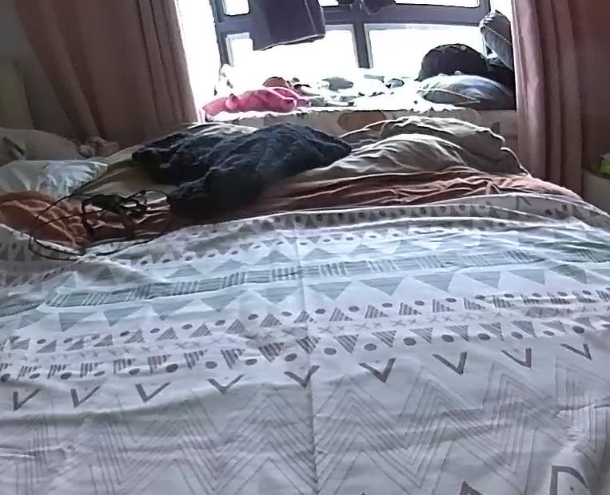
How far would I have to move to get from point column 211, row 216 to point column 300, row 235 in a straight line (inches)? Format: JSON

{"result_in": 10.4}

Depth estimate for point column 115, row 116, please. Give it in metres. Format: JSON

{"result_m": 1.811}

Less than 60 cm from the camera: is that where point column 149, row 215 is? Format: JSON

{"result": false}

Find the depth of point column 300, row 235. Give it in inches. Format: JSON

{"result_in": 39.1}

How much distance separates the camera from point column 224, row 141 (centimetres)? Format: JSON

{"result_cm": 141.0}

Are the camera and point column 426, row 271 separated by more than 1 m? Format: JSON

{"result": false}

